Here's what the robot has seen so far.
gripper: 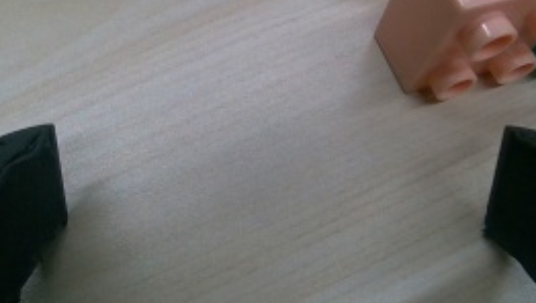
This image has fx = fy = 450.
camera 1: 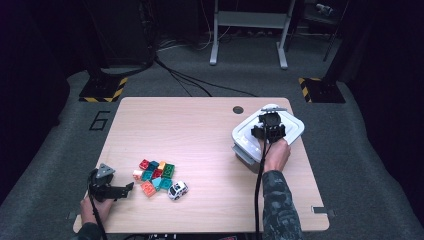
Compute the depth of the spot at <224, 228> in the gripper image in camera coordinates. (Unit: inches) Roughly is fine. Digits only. 4
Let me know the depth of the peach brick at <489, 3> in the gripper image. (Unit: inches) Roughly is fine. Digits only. 3
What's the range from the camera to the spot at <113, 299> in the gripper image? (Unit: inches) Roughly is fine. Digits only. 4
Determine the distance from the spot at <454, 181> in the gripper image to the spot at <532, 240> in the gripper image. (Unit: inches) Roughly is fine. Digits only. 1
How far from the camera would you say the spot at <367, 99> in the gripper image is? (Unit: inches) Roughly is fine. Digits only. 4
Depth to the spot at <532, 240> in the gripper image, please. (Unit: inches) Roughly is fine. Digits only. 3
